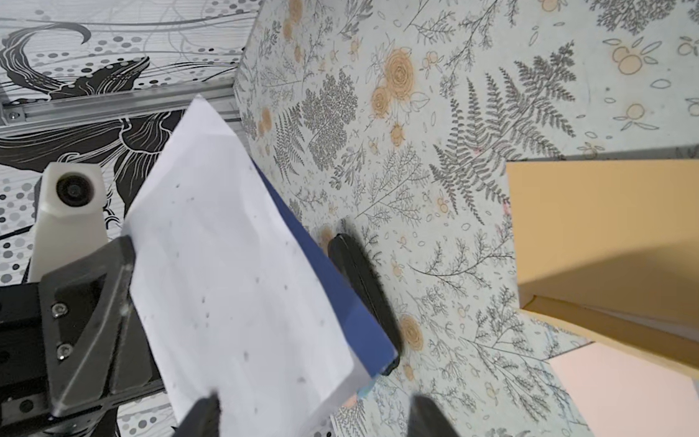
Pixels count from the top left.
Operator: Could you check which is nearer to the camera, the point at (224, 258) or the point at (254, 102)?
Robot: The point at (224, 258)
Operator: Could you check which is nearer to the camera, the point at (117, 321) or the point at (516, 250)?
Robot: The point at (117, 321)
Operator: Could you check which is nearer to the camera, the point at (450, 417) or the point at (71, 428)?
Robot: The point at (71, 428)
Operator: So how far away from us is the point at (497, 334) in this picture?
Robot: About 0.379 metres
